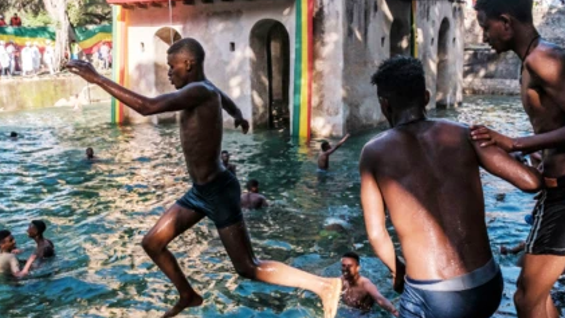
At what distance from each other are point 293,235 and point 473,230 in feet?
21.5

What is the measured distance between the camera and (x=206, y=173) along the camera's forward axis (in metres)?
5.12

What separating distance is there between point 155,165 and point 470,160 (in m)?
12.7

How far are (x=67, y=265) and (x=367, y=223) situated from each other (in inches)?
257

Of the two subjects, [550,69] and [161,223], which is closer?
[550,69]

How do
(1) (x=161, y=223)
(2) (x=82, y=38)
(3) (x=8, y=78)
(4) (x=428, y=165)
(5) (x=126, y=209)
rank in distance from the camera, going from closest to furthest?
(4) (x=428, y=165)
(1) (x=161, y=223)
(5) (x=126, y=209)
(3) (x=8, y=78)
(2) (x=82, y=38)

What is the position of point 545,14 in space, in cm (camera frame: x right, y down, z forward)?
(1684, -928, 3591)

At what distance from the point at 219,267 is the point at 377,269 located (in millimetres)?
2177

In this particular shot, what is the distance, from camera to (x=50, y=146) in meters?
17.7

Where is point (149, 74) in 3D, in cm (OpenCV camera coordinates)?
(-497, -318, 2192)

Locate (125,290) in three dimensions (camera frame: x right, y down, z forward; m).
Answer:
(-1.97, 1.66, 7.47)

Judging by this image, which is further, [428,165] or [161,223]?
[161,223]

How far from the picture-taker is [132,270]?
8.14 m

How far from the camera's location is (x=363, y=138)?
18465 millimetres

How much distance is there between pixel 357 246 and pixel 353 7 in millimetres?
11298

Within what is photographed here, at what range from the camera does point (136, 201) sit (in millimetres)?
11567

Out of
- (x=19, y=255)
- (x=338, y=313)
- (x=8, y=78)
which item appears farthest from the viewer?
(x=8, y=78)

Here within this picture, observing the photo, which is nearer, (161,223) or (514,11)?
(514,11)

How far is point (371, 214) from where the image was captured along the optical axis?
9.93 feet

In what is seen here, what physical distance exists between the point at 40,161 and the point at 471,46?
26389mm

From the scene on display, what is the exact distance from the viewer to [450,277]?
9.37 ft

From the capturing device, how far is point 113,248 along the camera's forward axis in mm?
9043

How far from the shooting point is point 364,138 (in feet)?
60.7
